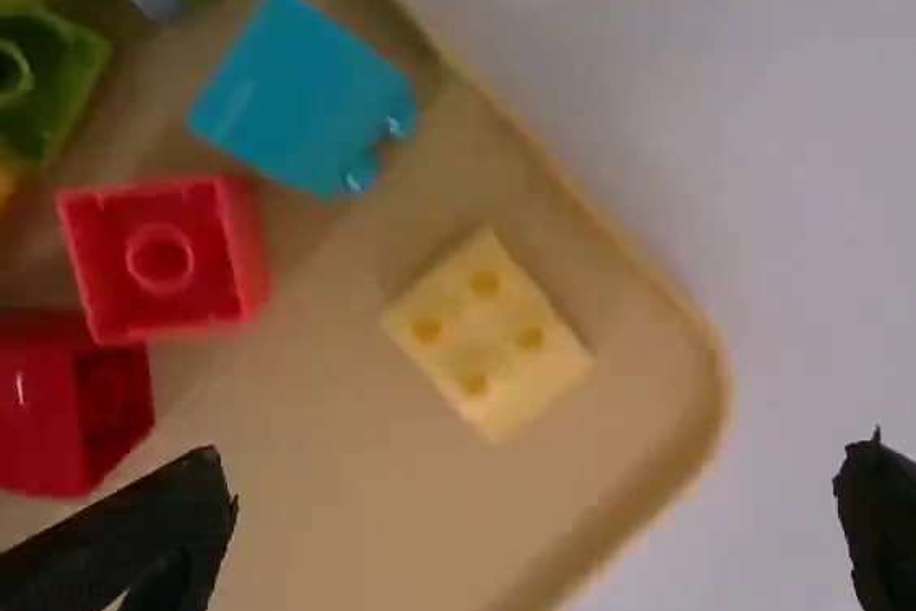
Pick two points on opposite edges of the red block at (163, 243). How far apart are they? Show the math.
Real span: about 3.1 cm
Edge pixels: (152, 183), (181, 331)
Apparent span = sqrt((181 - 152)^2 + (331 - 183)^2) = 151 px
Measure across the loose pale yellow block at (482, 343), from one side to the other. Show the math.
Real span: about 3.3 cm
Edge pixels: (433, 384), (543, 294)
Apparent span = sqrt((543 - 433)^2 + (384 - 294)^2) = 142 px
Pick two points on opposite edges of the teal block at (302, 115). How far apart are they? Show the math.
Real span: about 3.3 cm
Edge pixels: (263, 174), (355, 36)
Apparent span = sqrt((355 - 263)^2 + (174 - 36)^2) = 166 px
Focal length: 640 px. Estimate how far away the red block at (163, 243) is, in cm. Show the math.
Distance = focal length * real span / apparent span = 640 * 3.1 / 151 = 13.1 cm
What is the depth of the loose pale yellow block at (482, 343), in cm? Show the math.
Distance = focal length * real span / apparent span = 640 * 3.3 / 142 = 14.9 cm
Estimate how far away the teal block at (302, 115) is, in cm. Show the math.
Distance = focal length * real span / apparent span = 640 * 3.3 / 166 = 12.7 cm
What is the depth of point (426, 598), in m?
0.178
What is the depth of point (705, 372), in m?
0.174
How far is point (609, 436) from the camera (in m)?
0.176
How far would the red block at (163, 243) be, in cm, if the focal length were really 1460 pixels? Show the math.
Distance = focal length * real span / apparent span = 1460 * 3.1 / 151 = 30.0 cm
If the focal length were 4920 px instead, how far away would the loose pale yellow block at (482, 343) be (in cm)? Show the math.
Distance = focal length * real span / apparent span = 4920 * 3.3 / 142 = 114.3 cm
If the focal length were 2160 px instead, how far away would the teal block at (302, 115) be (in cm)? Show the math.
Distance = focal length * real span / apparent span = 2160 * 3.3 / 166 = 42.9 cm
